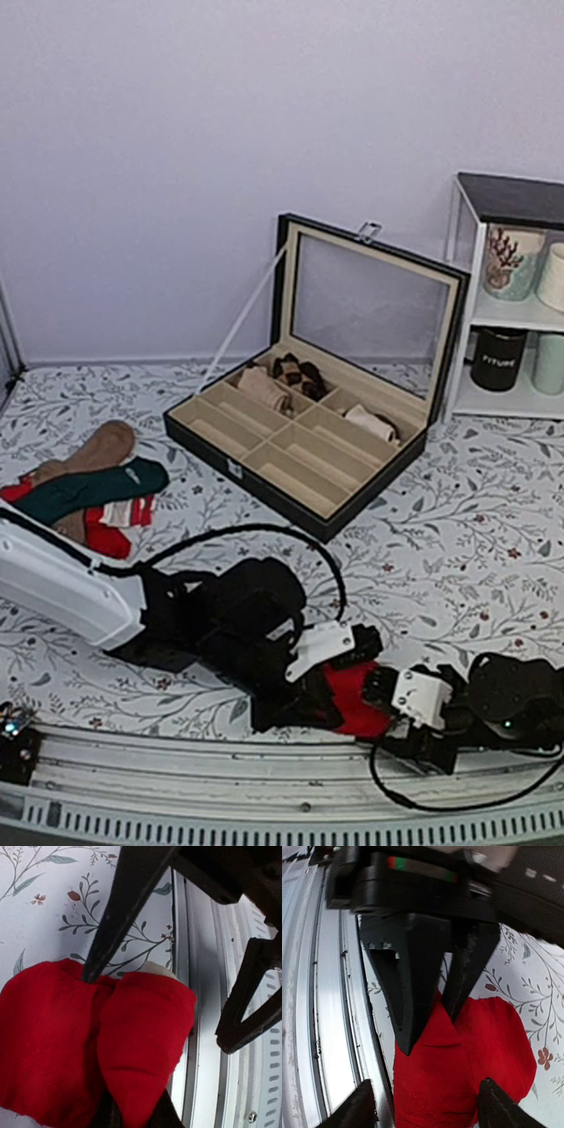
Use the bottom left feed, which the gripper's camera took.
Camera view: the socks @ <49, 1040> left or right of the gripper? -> The answer is left.
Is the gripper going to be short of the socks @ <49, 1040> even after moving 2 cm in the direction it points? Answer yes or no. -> no
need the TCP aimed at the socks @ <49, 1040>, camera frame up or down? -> I'd say up.
